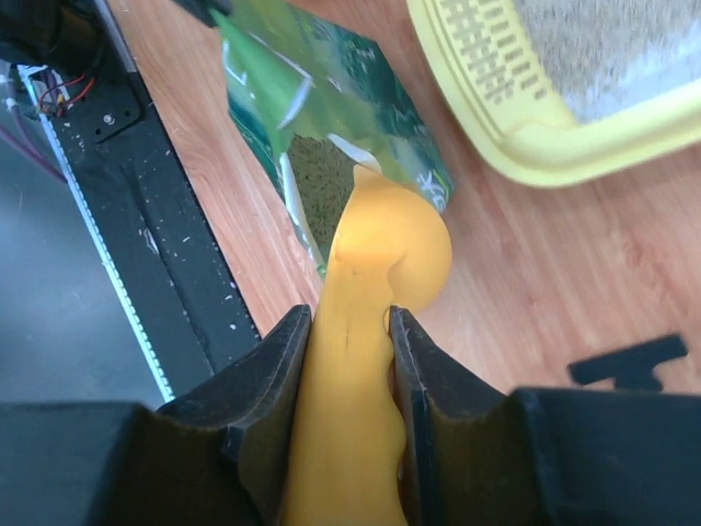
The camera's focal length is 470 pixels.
The surface at [523, 350] is at a depth of 0.450 m.
Comparing the surface at [288, 431] with the surface at [636, 65], the object at greater depth is the surface at [636, 65].
The distance of the surface at [128, 107] from the surface at [523, 350] is about 0.479 m.
For the surface at [601, 197] versus the surface at [405, 335], the deeper object is the surface at [601, 197].
Out of the surface at [128, 107] and the surface at [632, 259], closest to the camera is the surface at [632, 259].
